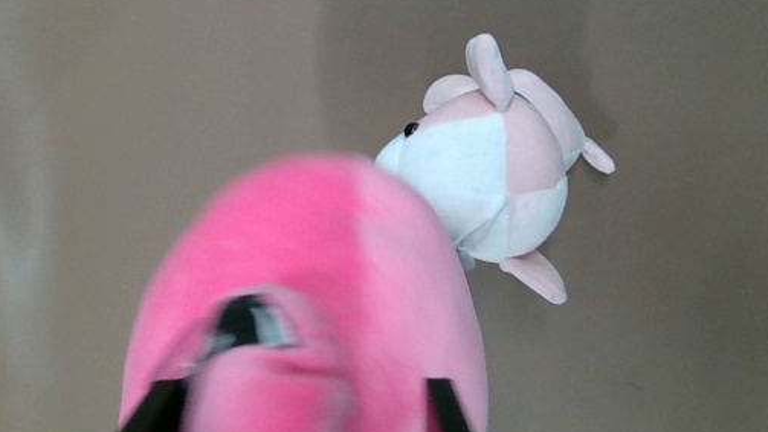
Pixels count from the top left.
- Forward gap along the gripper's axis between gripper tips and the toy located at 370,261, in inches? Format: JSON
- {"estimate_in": 1.2}
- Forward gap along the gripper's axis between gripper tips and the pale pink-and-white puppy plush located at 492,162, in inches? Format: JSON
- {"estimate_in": 6.7}
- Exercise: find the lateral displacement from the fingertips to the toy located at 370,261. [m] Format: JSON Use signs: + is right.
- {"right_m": 0.020}
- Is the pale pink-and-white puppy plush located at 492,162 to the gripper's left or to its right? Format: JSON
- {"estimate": "right"}
